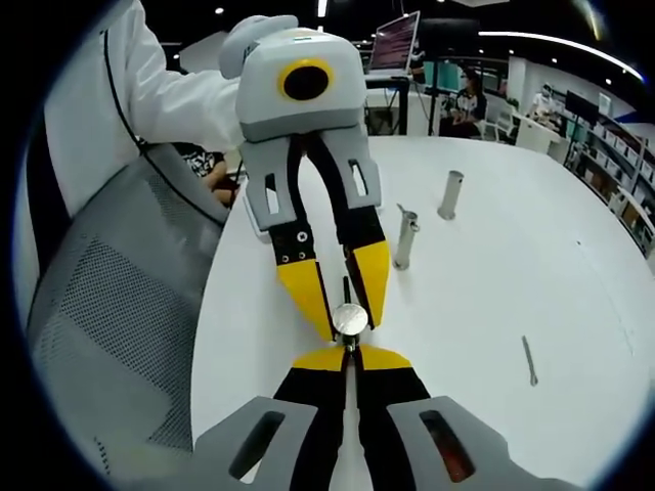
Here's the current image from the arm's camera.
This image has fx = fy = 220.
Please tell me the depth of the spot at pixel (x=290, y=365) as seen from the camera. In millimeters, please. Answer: 153 millimeters.
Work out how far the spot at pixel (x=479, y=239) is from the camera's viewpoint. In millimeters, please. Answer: 236 millimeters.
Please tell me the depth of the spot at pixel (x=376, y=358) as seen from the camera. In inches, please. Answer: 3.6 inches.
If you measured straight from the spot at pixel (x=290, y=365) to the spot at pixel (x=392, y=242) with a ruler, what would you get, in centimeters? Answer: 16.6 centimeters.
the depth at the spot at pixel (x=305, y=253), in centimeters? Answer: 11.1 centimeters.
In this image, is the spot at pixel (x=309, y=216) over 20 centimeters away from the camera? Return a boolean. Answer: True
